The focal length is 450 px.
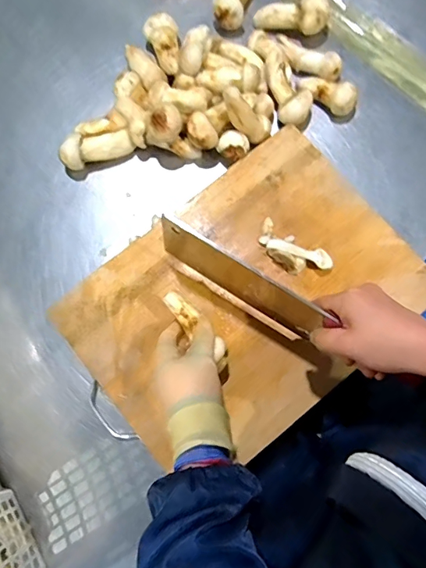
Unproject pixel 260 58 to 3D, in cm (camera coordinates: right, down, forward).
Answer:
(6.1, -28.6, 58.5)

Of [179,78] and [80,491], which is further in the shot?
[179,78]

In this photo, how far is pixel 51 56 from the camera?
2.134 feet

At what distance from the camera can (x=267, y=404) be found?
19.45 inches

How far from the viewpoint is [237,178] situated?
556 millimetres

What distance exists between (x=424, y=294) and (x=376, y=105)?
0.256 metres

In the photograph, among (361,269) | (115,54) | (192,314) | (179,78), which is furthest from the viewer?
(115,54)

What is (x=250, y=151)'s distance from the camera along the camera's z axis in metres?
0.563

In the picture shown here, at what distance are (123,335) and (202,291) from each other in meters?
0.103

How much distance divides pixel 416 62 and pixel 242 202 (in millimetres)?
300

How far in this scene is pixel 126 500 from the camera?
19.60 inches

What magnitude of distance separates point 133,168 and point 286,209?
203 mm

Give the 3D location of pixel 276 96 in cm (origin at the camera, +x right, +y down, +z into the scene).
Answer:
(8.1, -23.6, 57.9)

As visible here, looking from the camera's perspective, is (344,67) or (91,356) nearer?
(91,356)

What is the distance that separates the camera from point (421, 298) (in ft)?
1.658

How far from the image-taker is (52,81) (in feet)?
2.088

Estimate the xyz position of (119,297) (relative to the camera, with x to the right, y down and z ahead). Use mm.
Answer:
(-108, 16, 527)

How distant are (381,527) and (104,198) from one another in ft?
1.588

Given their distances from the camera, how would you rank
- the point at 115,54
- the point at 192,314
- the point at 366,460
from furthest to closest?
the point at 115,54 > the point at 192,314 > the point at 366,460

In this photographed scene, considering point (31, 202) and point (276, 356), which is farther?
point (31, 202)

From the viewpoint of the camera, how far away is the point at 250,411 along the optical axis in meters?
0.493

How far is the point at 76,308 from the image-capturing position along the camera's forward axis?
0.526m

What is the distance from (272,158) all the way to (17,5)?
17.46 inches
